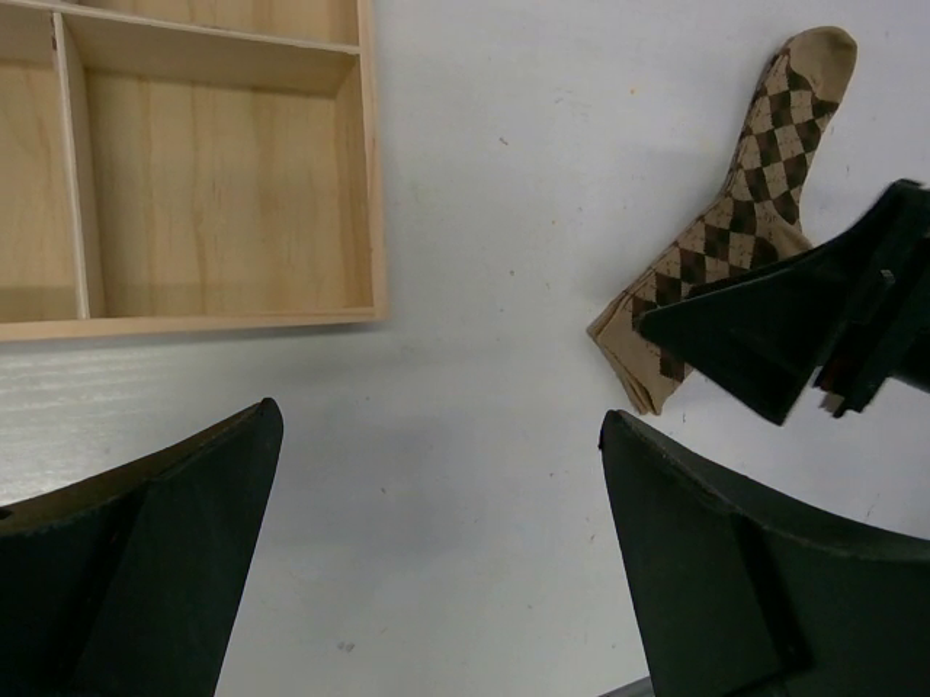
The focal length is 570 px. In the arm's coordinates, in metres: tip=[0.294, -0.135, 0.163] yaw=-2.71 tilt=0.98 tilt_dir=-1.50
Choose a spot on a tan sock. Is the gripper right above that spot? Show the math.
Tan sock: at (747, 231)
Where the gripper would land: (312, 387)
Gap right in the picture ≈ 0.305 m
Gap up in the picture ≈ 0.108 m
Picture right, in the arm's axes = (cos(yaw), sin(yaw)) = (cos(-2.71), sin(-2.71)) = (-0.908, -0.418)
Picture up, in the arm's axes = (-sin(yaw), cos(yaw)) = (0.418, -0.908)
Move = gap right · picture right + gap up · picture up = 0.305 · (-0.908, -0.418) + 0.108 · (0.418, -0.908) = (-0.232, -0.226) m
Goal = tip + move = (0.294, -0.135) + (-0.232, -0.226) = (0.062, -0.361) m
Length of the move = √((-0.232)² + (-0.226)²) = 0.324 m
Lined up (within 0.02 m)? 0.324 ≥ 0.02, so no
